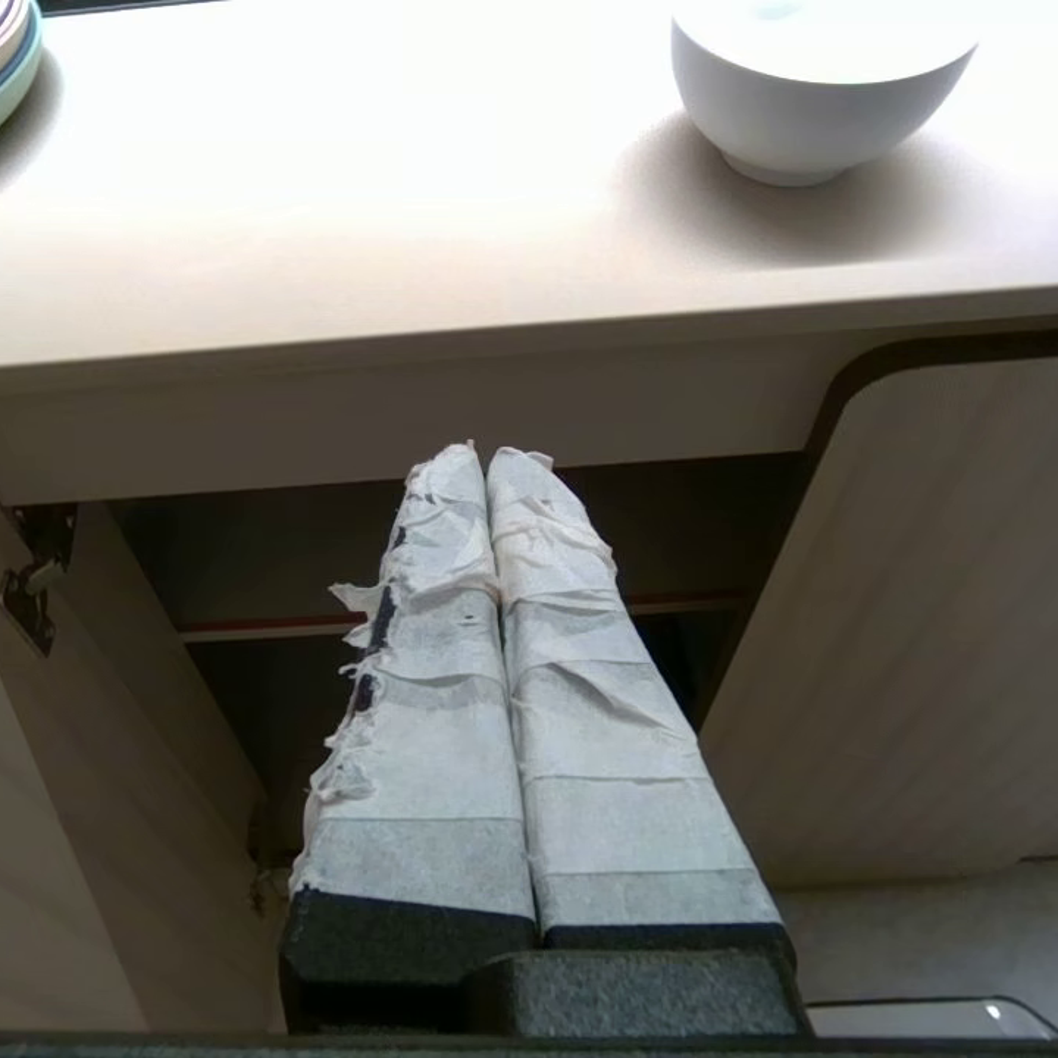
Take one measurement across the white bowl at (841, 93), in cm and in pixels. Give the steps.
True size ≈ 9.4 cm
Edge pixels: (681, 93), (948, 93)
Size in the image = 948 − 681 = 267 px
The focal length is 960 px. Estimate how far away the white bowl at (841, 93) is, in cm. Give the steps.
Depth = focal length × true size ÷ size in the image = 960 × 9.4 ÷ 267 = 33.8 cm
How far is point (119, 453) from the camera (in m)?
0.429
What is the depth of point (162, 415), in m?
0.405
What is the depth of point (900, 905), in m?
1.081
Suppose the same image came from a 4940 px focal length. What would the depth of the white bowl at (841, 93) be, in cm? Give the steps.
Depth = focal length × true size ÷ size in the image = 4940 × 9.4 ÷ 267 = 173.9 cm
